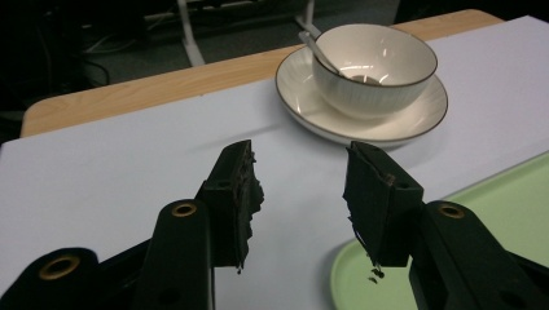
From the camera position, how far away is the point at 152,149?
0.277 m

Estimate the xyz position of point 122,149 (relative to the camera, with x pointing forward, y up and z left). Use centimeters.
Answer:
(27.6, 0.6, 15.0)

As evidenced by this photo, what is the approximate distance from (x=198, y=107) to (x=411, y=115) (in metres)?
0.230

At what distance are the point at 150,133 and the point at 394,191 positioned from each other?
27.2 cm

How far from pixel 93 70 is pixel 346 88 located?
1666 millimetres

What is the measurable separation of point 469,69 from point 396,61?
169mm

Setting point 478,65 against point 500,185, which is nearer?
point 500,185

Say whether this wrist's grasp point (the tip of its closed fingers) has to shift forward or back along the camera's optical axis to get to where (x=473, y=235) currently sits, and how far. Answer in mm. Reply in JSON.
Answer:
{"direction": "back", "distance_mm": 51}

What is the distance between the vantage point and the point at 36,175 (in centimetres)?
25.3

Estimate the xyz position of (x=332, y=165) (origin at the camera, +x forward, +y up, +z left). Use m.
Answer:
(0.267, -0.010, -0.054)

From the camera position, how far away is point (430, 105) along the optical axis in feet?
0.955

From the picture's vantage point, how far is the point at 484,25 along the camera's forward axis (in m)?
0.520

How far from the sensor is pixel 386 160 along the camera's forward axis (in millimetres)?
89

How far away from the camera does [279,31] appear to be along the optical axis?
1803 millimetres

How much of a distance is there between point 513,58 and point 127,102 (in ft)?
1.772

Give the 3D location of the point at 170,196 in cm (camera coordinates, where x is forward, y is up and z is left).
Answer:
(24.1, -3.6, 9.0)

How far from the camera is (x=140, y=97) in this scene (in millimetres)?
360

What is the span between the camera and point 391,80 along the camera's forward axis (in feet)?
0.973

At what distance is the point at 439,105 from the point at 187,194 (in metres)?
0.261

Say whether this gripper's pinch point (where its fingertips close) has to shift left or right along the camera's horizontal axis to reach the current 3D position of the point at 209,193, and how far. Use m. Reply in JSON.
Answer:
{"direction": "left", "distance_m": 0.027}

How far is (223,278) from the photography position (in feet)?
0.647

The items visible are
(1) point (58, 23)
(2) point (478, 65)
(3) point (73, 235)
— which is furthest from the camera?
(1) point (58, 23)

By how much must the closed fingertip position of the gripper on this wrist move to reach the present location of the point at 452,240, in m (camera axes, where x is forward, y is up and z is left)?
(-0.052, -0.016, -0.028)

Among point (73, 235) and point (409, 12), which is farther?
point (409, 12)

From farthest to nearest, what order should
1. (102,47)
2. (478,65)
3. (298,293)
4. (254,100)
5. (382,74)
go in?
(102,47), (478,65), (254,100), (382,74), (298,293)

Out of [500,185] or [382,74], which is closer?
[500,185]

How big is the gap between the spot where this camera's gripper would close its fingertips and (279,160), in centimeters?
15.8
